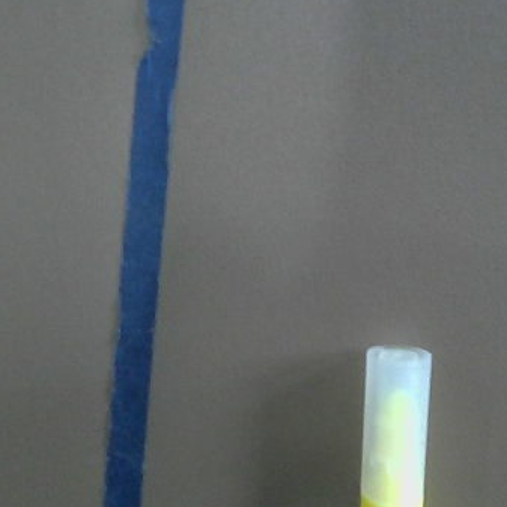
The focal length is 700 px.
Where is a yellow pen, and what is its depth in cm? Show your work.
Pixel: (399, 370)
Opposite edges: (361, 481), (422, 484)
Size in pixels = sqrt((422 - 361)**2 + (484 - 481)**2) = 61 px
Real size ~ 1.5 cm
Distance from the camera = focal length * real size / size in pixels = 700 * 1.5 / 61 = 17.2 cm
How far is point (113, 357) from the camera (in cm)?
17.8
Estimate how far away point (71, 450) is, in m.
0.182
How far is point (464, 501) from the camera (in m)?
0.180
